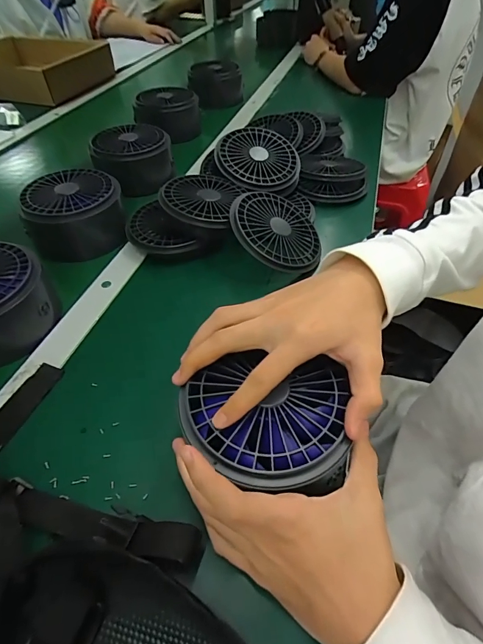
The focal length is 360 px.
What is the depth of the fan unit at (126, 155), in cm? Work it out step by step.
Opposite edges: (91, 160), (173, 160)
Physical span ≈ 13.9 cm
Apparent span = 173 − 91 = 82 px
Depth = focal length × physical span ÷ apparent span = 360 × 13.9 ÷ 82 = 61.0 cm
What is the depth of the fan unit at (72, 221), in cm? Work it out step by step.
Opposite edges: (20, 214), (125, 214)
Physical span ≈ 14.9 cm
Apparent span = 125 − 20 = 105 px
Depth = focal length × physical span ÷ apparent span = 360 × 14.9 ÷ 105 = 51.1 cm
